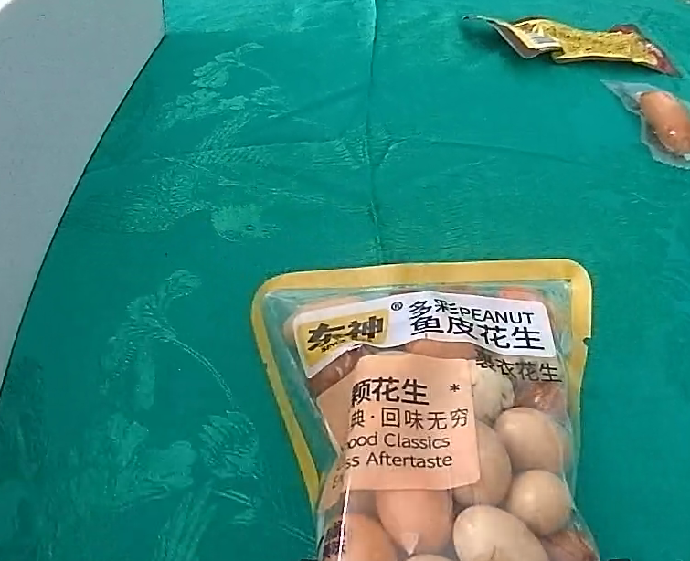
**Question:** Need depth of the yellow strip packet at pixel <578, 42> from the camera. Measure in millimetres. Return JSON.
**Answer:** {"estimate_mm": 335}

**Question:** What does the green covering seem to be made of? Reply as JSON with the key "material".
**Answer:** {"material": "fabric"}

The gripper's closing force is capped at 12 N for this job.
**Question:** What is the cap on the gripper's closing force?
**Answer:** 12 N

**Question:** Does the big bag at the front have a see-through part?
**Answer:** Yes, it does.

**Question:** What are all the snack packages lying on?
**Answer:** A green cloth

